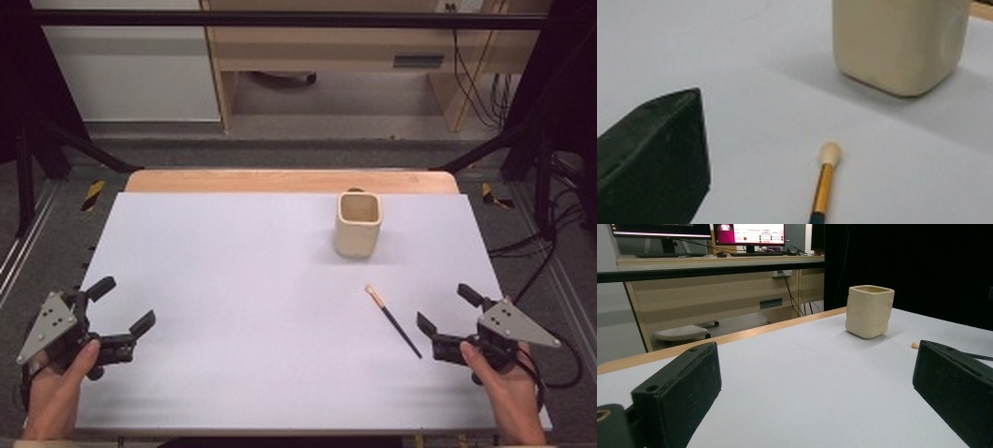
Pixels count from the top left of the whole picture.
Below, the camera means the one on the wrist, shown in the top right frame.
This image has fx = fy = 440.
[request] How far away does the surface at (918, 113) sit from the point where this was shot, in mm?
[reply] Estimated at 286 millimetres.
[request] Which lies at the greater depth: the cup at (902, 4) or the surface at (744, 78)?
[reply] Farther: the surface at (744, 78)
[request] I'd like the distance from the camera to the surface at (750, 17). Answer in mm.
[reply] Its depth is about 430 millimetres.
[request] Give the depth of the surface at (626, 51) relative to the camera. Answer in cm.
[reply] Estimated at 38.0 centimetres.
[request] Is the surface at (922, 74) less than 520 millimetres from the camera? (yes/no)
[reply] Yes
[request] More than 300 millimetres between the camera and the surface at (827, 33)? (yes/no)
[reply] Yes
